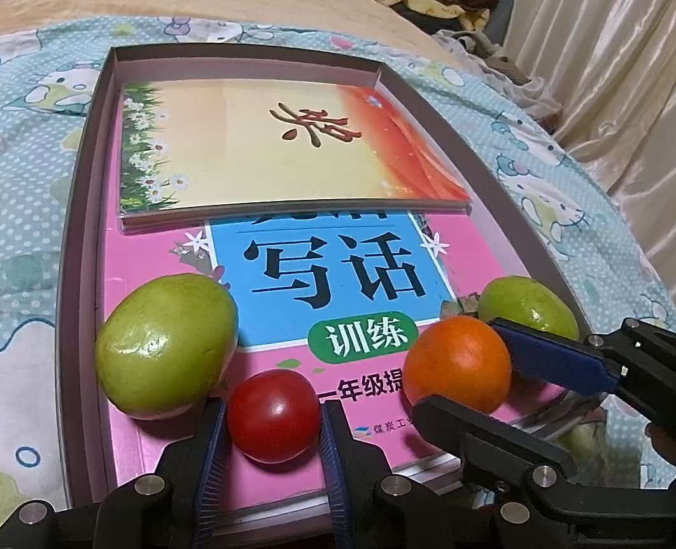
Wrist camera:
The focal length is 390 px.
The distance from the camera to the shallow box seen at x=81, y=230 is 12.9 cm.
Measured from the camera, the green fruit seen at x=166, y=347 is 9.6 cm away.
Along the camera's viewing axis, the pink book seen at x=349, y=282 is 17.7 cm out.
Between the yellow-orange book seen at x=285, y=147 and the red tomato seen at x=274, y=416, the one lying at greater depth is the yellow-orange book.
